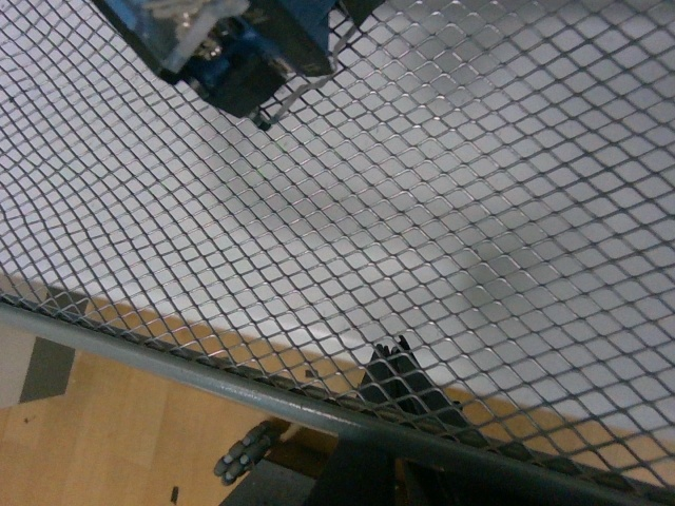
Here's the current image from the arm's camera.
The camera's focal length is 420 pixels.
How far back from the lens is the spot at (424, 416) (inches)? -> 2.9 inches
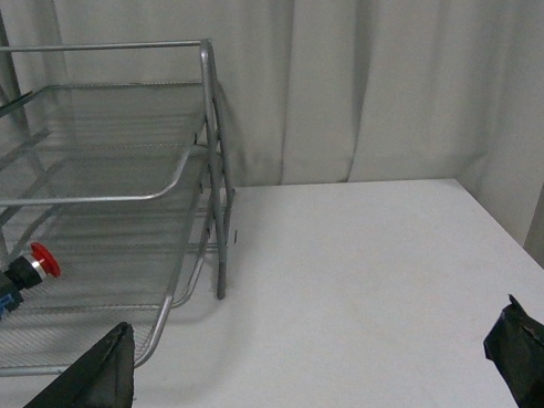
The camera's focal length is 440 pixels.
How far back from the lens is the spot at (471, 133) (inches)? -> 28.7 inches
